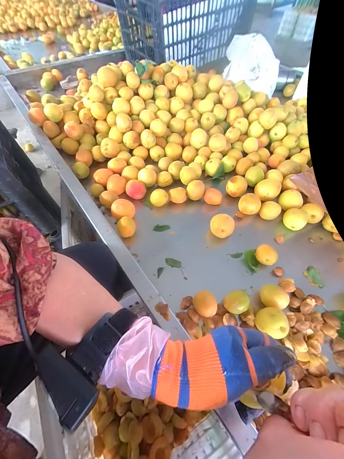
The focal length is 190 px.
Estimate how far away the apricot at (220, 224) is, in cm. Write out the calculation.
Endpoints: (209, 226), (235, 226)
True size ~ 5.4 cm
Size in the image = 235 - 209 = 26 px
Distance = focal length * true size / size in the image = 190 * 5.4 / 26 = 39.5 cm
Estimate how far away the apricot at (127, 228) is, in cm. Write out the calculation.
Endpoints: (126, 216), (126, 238)
True size ~ 4.6 cm
Size in the image = 238 - 216 = 22 px
Distance = focal length * true size / size in the image = 190 * 4.6 / 22 = 39.7 cm
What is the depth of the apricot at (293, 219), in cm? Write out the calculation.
Endpoints: (282, 219), (308, 219)
True size ~ 5.8 cm
Size in the image = 308 - 282 = 26 px
Distance = focal length * true size / size in the image = 190 * 5.8 / 26 = 42.4 cm
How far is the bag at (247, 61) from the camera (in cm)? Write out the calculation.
Endpoints: (226, 50), (278, 71)
True size ~ 21.8 cm
Size in the image = sqrt((278 - 226)**2 + (71 - 50)**2) = 56 px
Distance = focal length * true size / size in the image = 190 * 21.8 / 56 = 74.0 cm
